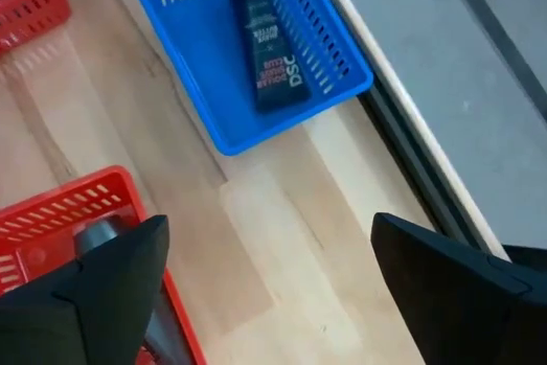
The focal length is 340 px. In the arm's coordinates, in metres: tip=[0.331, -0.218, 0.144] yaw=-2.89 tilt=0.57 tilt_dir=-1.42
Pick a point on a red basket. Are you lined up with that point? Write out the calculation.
Red basket: pixel (23, 14)
Where the gripper would land: (248, 241)
Gap right in the image ≈ -0.153 m
Gap up in the image ≈ 0.148 m
Image right, in the arm's axes = (cos(yaw), sin(yaw)) = (cos(-2.89), sin(-2.89)) = (-0.969, -0.249)
Image up, in the arm's axes = (-sin(yaw), cos(yaw)) = (0.249, -0.969)
Move = gap right × image right + gap up × image up = -0.153 × (-0.969, -0.249) + 0.148 × (0.249, -0.969) = (0.185, -0.105) m
New position = tip + move = (0.331, -0.218) + (0.185, -0.105) = (0.516, -0.323) m
Distance to move = √(0.185² + (-0.105)²) = 0.213 m
Lined up (within 0.02 m)? 0.213 ≥ 0.02, so no
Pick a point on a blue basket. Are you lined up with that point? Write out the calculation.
Blue basket: pixel (190, 13)
Where the gripper would land: (248, 241)
Gap right in the image ≈ -0.046 m
Gap up in the image ≈ 0.178 m
Image right, in the arm's axes = (cos(yaw), sin(yaw)) = (cos(-2.89), sin(-2.89)) = (-0.969, -0.249)
Image up, in the arm's axes = (-sin(yaw), cos(yaw)) = (0.249, -0.969)
Move = gap right × image right + gap up × image up = -0.046 × (-0.969, -0.249) + 0.178 × (0.249, -0.969) = (0.089, -0.161) m
New position = tip + move = (0.331, -0.218) + (0.089, -0.161) = (0.420, -0.379) m
Distance to move = √(0.089² + (-0.161)²) = 0.184 m
Lined up (within 0.02 m)? 0.184 ≥ 0.02, so no
